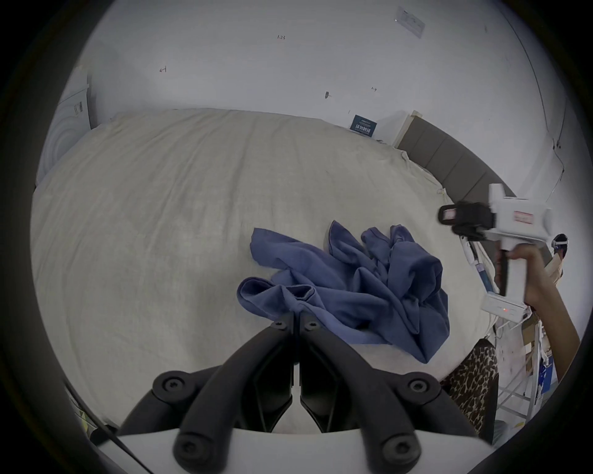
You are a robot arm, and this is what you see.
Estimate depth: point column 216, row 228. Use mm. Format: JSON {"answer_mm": 252}
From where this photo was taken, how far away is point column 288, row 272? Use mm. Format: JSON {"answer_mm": 234}
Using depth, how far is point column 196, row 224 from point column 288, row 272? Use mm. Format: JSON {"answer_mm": 160}
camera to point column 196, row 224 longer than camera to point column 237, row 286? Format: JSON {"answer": true}
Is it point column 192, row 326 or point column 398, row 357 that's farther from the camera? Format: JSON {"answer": "point column 398, row 357"}
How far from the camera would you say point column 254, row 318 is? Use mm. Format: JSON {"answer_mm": 192}
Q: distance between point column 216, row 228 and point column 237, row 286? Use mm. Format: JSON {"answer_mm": 99}
